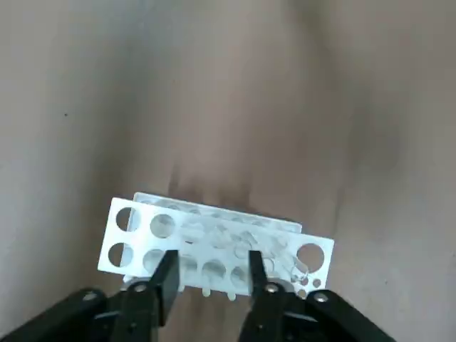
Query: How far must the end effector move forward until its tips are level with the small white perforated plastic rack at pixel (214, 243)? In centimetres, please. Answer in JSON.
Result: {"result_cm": 10.9}
